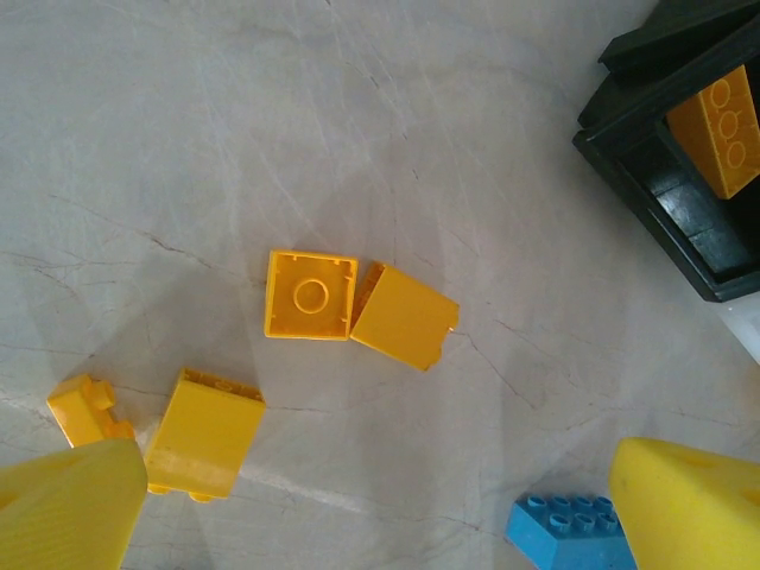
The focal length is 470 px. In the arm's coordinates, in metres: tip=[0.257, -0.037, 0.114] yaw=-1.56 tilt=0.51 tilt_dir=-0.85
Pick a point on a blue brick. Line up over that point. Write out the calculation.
Blue brick: at (568, 532)
Spot straight below the gripper: (277, 347)
Error right in the image ≈ 0.128 m
Error up in the image ≈ -0.098 m
Image right, in the arm's axes = (cos(yaw), sin(yaw)) = (cos(-1.56), sin(-1.56)) = (0.011, -1.000)
Image up, in the arm's axes = (-sin(yaw), cos(yaw)) = (1.000, 0.011)
Move = error right × image right + error up × image up = 0.128 × (0.011, -1.000) + (-0.098) × (1.000, 0.011) = (-0.097, -0.129) m
Goal = tip + move = (0.257, -0.037) + (-0.097, -0.129) = (0.160, -0.166) m
Distance to move = √((-0.097)² + (-0.129)²) = 0.161 m
Lined up to begin with (within 0.02 m)? 0.161 ≥ 0.02, so no
